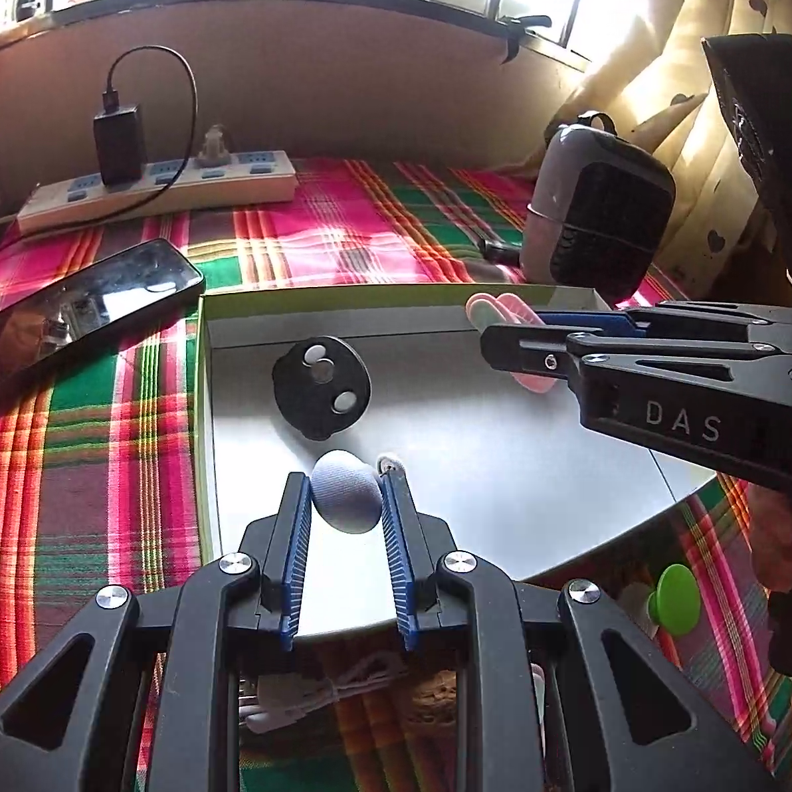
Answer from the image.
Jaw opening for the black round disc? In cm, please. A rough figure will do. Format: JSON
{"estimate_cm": 4}
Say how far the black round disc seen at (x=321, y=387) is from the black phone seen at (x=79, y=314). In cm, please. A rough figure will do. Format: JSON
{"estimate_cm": 15}
